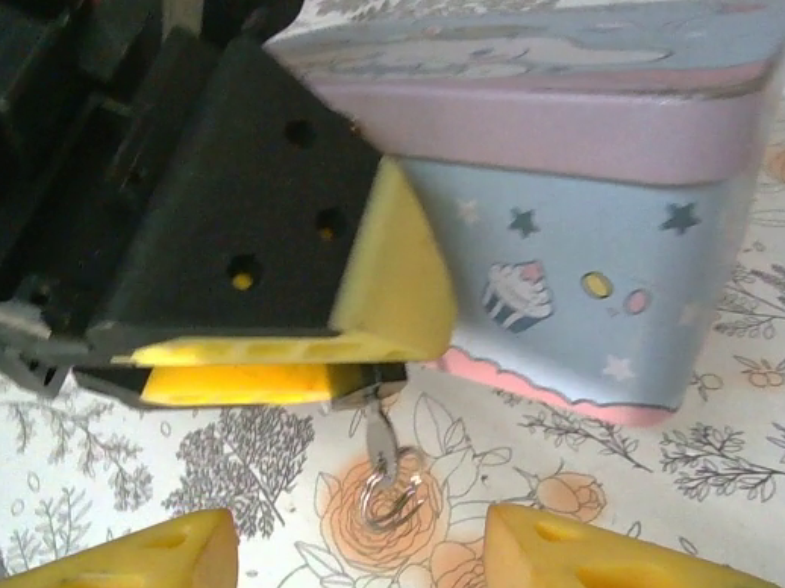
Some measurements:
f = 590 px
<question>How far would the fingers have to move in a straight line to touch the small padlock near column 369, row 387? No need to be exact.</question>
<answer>Around 4 centimeters to the small padlock near column 369, row 387.</answer>
